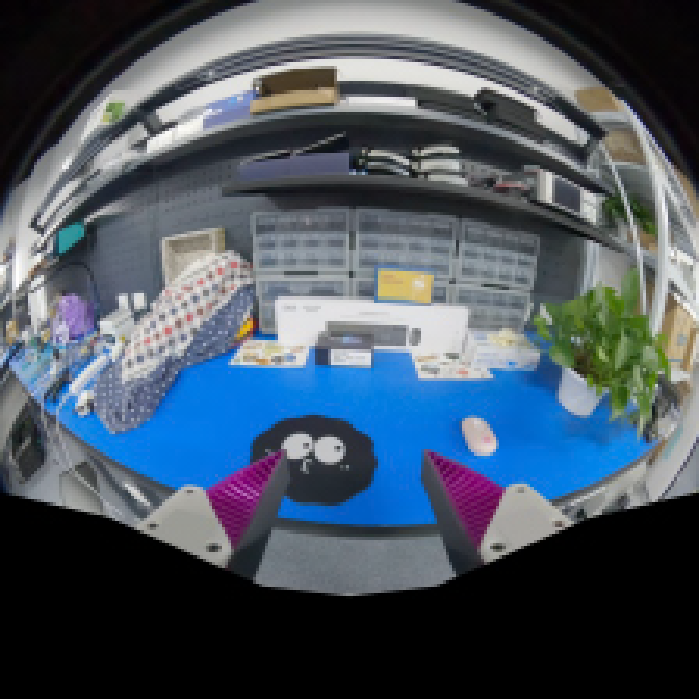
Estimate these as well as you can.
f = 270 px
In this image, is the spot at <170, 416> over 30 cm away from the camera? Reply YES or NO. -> YES
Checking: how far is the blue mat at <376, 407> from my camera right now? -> About 55.5 cm
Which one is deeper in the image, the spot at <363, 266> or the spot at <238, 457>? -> The spot at <363, 266>
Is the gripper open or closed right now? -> It is open
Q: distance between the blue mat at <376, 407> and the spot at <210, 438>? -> About 33.8 cm
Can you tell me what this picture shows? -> A wide fisheye view from a gripper shows a blue-topped desk with a pink computer mouse, a black mat with cartoon eyes, a potted plant, patterned cloth and boxes, with clear storage drawers and shelves behind.
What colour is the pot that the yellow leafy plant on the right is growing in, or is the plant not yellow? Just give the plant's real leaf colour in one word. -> Green
